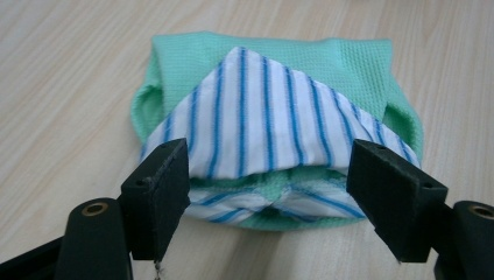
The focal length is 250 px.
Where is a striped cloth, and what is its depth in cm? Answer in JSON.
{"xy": [265, 121], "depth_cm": 14.5}
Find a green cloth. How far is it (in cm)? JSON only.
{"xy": [345, 63], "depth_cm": 17.4}
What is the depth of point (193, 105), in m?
0.151
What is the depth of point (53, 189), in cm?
14.8
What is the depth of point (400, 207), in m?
0.074
